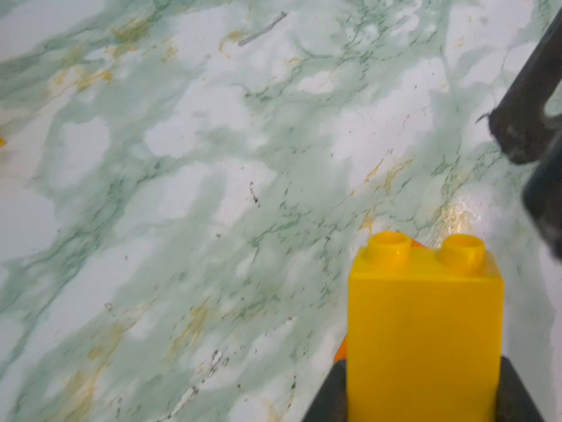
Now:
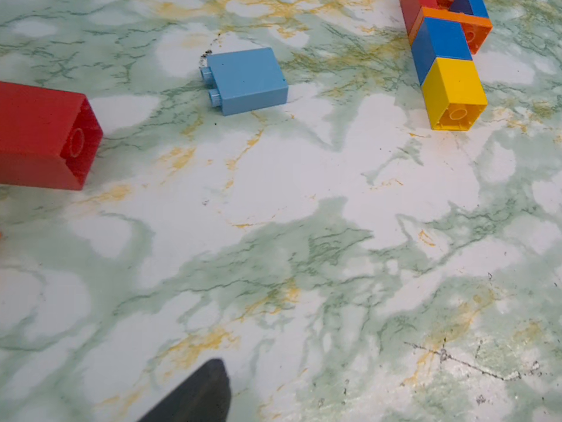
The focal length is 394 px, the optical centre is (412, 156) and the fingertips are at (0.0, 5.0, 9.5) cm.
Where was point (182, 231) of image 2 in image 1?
out of view
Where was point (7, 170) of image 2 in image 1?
out of view
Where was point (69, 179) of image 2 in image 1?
out of view
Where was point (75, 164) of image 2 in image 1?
out of view
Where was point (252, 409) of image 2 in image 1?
out of view
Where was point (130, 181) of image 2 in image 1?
out of view
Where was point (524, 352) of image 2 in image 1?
[194, 355]
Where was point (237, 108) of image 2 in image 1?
out of view
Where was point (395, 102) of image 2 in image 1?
out of view
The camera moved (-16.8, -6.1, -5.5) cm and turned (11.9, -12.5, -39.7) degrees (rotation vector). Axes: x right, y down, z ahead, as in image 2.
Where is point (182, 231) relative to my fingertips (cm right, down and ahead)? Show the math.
Match in image 1: out of view, so can't triangulate
Depth by eye ≈ 19.9 cm
Right of the camera ≈ -11.7 cm
Down from the camera ≈ 3.6 cm
Offset = (right, down, depth) - fingertips = (-11.7, 3.6, 19.9) - (0.0, 5.0, 9.5) = (-11.7, -1.4, 10.4) cm
Between the fingers? no
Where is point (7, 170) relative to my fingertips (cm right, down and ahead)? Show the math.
Match in image 1: out of view, so can't triangulate
Depth by eye ≈ 17.4 cm
Right of the camera = (x - centre x) × depth / focal length = (7 - 412) × 17.4 / 394 = -17.9 cm
Down from the camera = (y - centre y) × depth / focal length = (170 - 156) × 17.4 / 394 = 0.6 cm
Offset = (right, down, depth) - fingertips = (-17.9, 0.6, 17.4) - (0.0, 5.0, 9.5) = (-17.9, -4.4, 7.9) cm
Between the fingers? no
